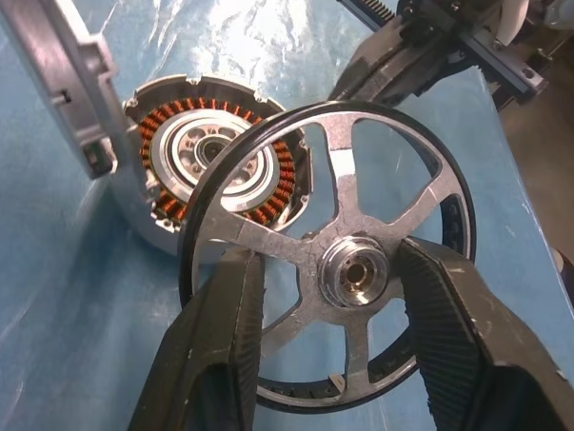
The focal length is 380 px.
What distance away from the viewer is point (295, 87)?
27.2 centimetres

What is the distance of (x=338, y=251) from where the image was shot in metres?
0.097

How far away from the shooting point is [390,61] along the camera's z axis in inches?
6.80

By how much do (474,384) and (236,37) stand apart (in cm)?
27.9

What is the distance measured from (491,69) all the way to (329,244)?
13.7 cm

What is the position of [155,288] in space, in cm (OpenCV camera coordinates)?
(-5.9, 3.3, 16.9)

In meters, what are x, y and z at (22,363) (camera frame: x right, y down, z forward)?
(-0.100, 0.056, 0.140)

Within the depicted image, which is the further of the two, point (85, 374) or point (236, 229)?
point (85, 374)

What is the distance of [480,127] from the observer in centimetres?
33.4

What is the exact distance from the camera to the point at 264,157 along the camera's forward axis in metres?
0.174

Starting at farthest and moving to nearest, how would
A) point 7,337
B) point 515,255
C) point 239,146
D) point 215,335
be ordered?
1. point 515,255
2. point 7,337
3. point 239,146
4. point 215,335

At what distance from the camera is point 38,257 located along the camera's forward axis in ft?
0.522

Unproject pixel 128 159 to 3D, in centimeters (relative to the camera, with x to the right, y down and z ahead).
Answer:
(-3.9, -1.4, 9.3)

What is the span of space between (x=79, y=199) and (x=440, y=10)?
190 millimetres

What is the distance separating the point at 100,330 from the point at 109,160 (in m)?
0.094

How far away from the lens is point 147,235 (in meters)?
0.162

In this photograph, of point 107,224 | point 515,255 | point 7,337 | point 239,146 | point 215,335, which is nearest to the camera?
point 215,335

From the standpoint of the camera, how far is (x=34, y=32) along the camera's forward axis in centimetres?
7.2

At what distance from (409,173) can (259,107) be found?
0.130 metres

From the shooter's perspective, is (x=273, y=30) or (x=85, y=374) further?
(x=273, y=30)

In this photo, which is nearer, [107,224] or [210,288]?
[210,288]

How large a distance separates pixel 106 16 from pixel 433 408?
285 mm

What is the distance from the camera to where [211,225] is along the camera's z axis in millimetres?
90
